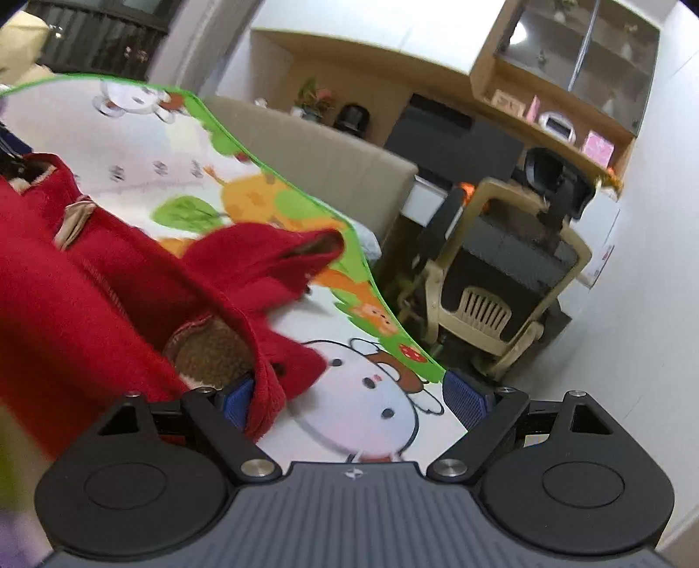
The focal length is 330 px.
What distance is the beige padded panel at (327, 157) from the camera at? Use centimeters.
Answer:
The beige padded panel at (327, 157) sits about 140.1 centimeters away.
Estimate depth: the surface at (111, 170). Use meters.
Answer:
It's roughly 0.471 meters from the lens.
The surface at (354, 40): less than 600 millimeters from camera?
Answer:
nope
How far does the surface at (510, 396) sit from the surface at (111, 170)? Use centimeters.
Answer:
About 70.4 centimeters apart.
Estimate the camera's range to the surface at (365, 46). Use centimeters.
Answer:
Somewhere near 140.2 centimeters.
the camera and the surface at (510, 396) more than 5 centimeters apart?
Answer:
yep
